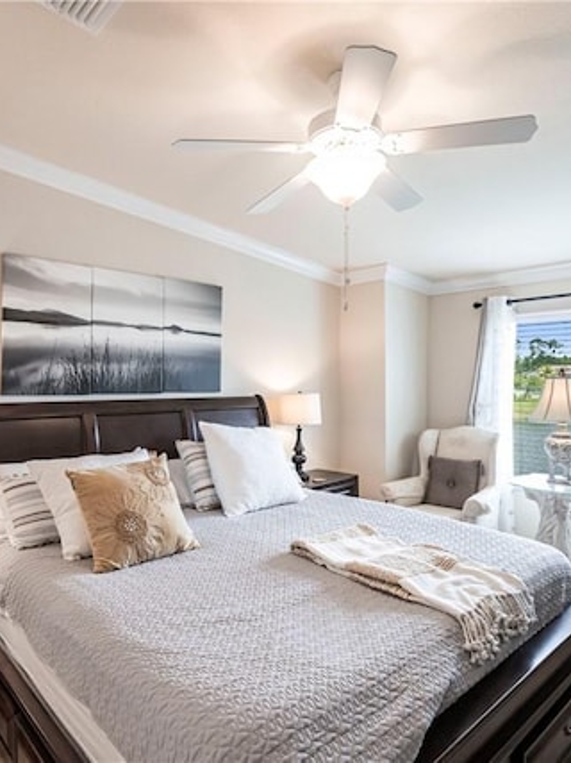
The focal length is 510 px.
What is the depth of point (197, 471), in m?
2.82
